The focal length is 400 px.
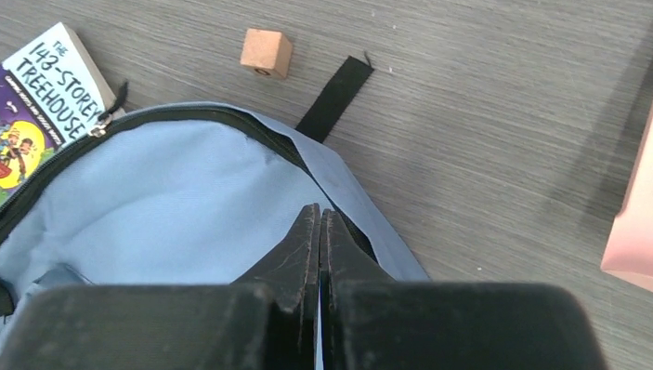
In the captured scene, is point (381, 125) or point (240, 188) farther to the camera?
point (381, 125)

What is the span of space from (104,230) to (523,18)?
34.6 centimetres

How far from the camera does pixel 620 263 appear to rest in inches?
8.54

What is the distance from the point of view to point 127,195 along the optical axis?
275mm

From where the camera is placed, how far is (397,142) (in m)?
0.317

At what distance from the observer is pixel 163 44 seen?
369 mm

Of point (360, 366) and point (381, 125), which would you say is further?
point (381, 125)

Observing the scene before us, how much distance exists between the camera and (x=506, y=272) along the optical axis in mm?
296

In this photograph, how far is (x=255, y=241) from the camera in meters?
0.270

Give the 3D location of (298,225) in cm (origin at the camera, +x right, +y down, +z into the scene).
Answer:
(-0.8, 1.2, 12.1)

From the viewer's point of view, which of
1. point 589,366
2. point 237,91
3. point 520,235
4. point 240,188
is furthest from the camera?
point 237,91

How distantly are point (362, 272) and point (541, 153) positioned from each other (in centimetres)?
25.8

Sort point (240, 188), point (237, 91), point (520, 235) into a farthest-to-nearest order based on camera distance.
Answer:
point (237, 91) > point (520, 235) > point (240, 188)

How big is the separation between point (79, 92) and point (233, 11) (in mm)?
155

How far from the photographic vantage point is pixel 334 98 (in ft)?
1.079

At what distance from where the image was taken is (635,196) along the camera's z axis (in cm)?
22.7

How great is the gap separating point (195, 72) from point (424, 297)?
367mm

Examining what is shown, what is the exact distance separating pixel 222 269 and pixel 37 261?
0.132 m

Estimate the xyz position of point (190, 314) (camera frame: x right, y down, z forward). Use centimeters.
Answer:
(-1.1, 1.1, 3.4)

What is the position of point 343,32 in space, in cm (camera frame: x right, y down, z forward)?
(1.4, -12.7, 33.0)

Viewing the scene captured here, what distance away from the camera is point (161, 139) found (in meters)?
0.260

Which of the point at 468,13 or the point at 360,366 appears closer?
the point at 360,366

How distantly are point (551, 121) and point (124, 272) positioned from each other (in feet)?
1.078
